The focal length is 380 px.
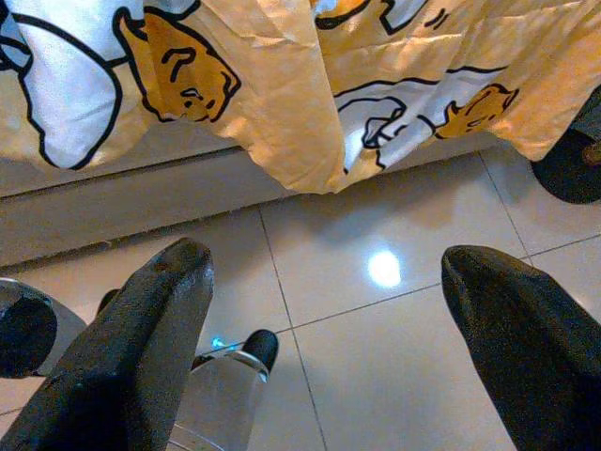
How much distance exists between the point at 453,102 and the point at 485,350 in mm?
486

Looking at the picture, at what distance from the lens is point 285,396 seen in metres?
0.658

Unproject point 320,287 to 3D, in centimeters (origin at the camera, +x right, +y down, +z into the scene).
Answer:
(4.2, 12.5, 72.5)

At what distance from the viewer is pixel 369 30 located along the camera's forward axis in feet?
1.186

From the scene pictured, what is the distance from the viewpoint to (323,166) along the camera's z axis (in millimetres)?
440

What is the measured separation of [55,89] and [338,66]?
0.844 ft

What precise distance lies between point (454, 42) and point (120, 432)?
1.484 feet

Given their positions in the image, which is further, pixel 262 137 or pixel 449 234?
pixel 449 234

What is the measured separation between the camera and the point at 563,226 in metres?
0.827

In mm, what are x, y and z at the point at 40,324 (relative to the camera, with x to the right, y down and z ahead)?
(-243, 96, 355)

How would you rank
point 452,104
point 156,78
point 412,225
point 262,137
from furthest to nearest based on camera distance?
1. point 412,225
2. point 452,104
3. point 262,137
4. point 156,78

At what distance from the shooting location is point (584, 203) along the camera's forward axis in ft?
2.792

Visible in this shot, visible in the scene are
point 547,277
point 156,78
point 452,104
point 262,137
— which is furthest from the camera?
point 452,104

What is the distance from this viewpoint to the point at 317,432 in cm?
64.5

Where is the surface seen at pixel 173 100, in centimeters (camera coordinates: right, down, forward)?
(-12.3, -12.1, 36.9)

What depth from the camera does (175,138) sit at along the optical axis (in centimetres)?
43.7

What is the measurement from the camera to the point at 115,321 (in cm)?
6.5

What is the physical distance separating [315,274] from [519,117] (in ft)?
1.411

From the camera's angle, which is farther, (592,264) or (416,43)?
(592,264)

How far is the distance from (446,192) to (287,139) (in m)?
0.545

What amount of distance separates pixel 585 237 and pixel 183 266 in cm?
99.0

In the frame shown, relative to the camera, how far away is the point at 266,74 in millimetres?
322

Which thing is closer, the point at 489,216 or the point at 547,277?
the point at 547,277
